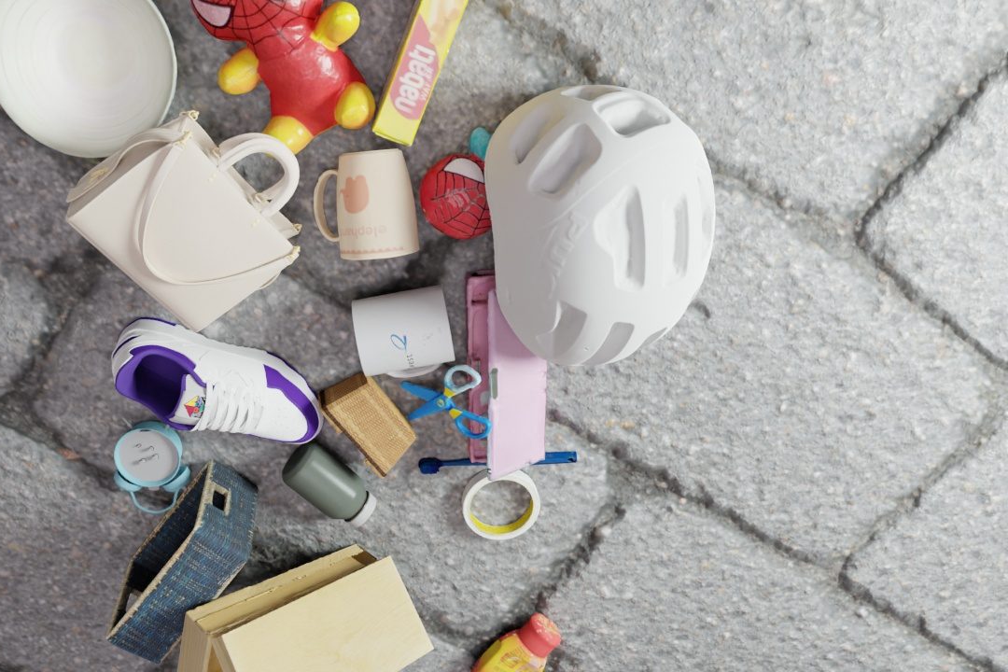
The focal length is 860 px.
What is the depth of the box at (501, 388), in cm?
94.4
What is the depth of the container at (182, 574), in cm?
98.0
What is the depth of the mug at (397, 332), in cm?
93.1
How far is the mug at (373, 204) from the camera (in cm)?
87.1
